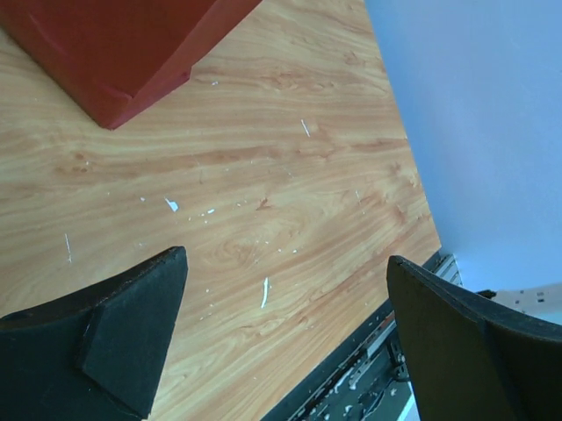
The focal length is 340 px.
**Say the depth of the spot at pixel (162,163).**
Approximately 31.9 cm.

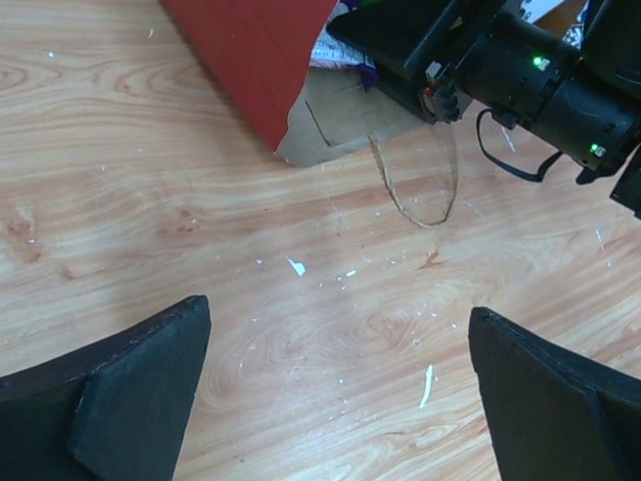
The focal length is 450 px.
**Say the depth of the spot at pixel (323,148).**
Approximately 34.6 cm.

